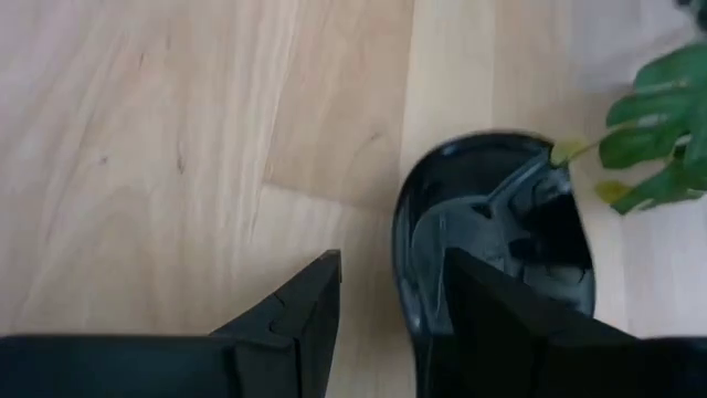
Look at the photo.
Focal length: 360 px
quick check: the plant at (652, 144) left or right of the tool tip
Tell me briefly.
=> My answer: right.
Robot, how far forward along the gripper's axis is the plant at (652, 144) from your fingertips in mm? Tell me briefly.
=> 43 mm in the pointing direction.
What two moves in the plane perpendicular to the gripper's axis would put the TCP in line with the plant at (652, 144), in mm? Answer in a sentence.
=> It's 106 mm right and 28 mm up.
